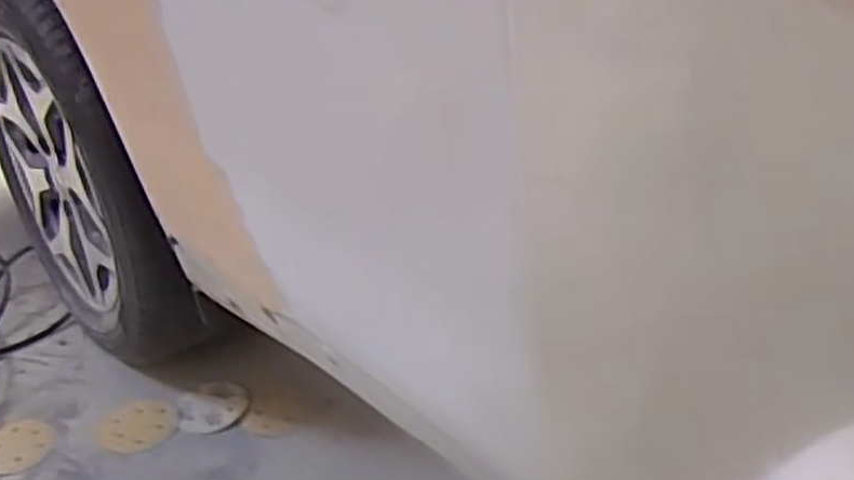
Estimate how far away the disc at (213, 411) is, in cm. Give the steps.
Edge pixels: (176, 404), (249, 404)
Physical span ≈ 12.2 cm
Span in the image = 249 - 176 = 73 px
Focal length ≈ 860 px
Depth = focal length * physical span / span in the image = 860 * 12.2 / 73 = 143.7 cm
